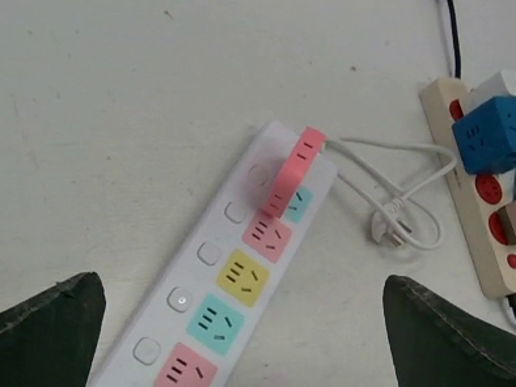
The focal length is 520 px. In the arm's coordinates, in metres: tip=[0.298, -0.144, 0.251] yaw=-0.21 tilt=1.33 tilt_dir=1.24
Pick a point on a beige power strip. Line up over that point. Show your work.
Beige power strip: pixel (503, 272)
Going straight down, the gripper lands at: (106, 376)
Gap right in the image ≈ 0.371 m
Gap up in the image ≈ 0.121 m
Image right, in the arm's axes = (cos(yaw), sin(yaw)) = (cos(-0.21), sin(-0.21)) = (0.978, -0.208)
Image up, in the arm's axes = (-sin(yaw), cos(yaw)) = (0.208, 0.978)
Move = gap right × image right + gap up × image up = 0.371 × (0.978, -0.208) + 0.121 × (0.208, 0.978) = (0.388, 0.041) m
Goal = tip + move = (0.298, -0.144) + (0.388, 0.041) = (0.686, -0.103) m
Length of the move = √(0.388² + 0.041²) = 0.390 m
Lined up before the move (within 0.02 m)? 0.390 ≥ 0.02, so no
